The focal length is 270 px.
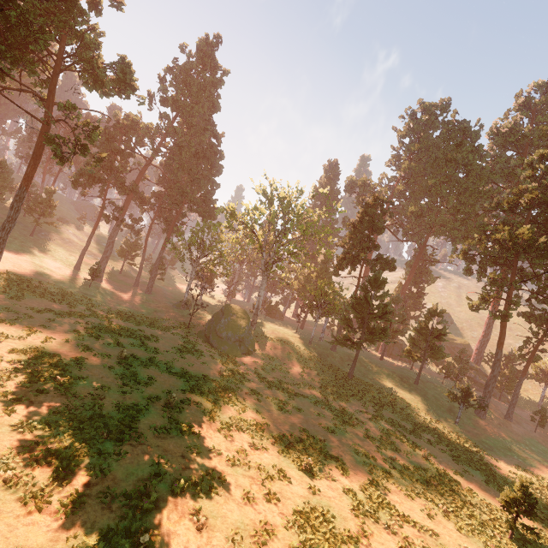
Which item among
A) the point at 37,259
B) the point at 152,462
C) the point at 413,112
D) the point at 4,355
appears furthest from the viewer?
the point at 413,112

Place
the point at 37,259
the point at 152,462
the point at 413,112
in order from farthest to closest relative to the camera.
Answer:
1. the point at 413,112
2. the point at 37,259
3. the point at 152,462

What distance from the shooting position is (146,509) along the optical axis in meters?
9.96

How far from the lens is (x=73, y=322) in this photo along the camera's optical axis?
24156mm

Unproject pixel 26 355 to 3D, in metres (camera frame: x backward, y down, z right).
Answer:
(-16.67, 4.98, -15.03)

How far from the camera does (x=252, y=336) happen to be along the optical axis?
35281 mm

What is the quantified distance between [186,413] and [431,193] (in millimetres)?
54923

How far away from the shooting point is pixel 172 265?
6688 cm

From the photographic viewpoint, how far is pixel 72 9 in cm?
2081

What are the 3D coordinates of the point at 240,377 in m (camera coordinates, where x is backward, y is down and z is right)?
(-25.80, 9.71, -3.18)

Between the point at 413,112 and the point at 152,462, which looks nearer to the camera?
the point at 152,462

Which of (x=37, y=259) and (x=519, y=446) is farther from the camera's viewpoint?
(x=37, y=259)

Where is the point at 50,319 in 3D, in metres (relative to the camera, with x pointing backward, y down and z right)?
(-22.97, 3.84, -18.77)

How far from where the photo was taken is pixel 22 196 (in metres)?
25.8

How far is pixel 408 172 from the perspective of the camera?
55812 millimetres

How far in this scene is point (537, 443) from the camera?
33.5 m

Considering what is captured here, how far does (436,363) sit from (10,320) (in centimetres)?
6083

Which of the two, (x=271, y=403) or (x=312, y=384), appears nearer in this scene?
(x=271, y=403)

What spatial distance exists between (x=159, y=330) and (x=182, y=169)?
84.2ft

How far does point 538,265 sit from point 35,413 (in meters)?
52.5

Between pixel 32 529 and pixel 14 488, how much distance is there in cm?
176

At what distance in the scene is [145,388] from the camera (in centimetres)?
1788

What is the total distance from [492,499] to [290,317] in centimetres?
4929
